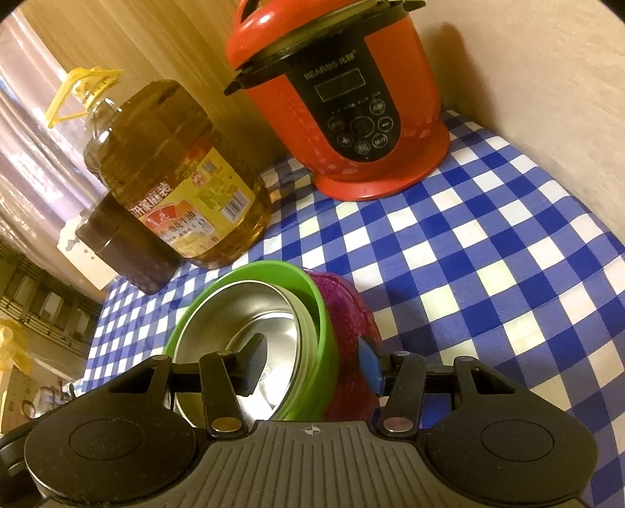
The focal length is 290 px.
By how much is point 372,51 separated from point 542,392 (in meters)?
0.301

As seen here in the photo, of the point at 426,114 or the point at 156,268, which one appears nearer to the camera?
the point at 426,114

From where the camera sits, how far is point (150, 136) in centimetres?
27.6

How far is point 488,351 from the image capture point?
182mm

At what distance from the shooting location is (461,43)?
24.6 cm

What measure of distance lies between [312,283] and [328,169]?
19.0 centimetres

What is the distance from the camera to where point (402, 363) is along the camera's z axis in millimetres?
88

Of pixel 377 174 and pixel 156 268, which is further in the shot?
pixel 156 268

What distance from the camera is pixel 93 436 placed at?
0.138 ft

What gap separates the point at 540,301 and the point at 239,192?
0.359m

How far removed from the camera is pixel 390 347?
8.95 inches

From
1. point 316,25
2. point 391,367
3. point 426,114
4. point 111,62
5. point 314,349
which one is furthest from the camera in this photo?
point 111,62

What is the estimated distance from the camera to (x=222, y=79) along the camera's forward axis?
1.259 feet

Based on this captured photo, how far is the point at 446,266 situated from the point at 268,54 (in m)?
0.262

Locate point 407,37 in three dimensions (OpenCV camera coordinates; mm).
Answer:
(95, -227, 206)

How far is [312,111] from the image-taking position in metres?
0.248

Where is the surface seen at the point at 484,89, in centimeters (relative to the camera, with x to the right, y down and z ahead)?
(22.0, -22.8, 26.9)

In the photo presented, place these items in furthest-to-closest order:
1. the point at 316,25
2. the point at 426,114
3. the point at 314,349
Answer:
the point at 426,114
the point at 316,25
the point at 314,349

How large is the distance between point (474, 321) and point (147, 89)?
1.374 feet

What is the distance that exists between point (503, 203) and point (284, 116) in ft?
0.791

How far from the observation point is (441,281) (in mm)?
237

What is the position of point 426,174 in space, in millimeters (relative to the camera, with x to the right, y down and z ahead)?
(136, -111, 311)

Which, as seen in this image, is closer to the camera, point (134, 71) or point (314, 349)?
point (314, 349)
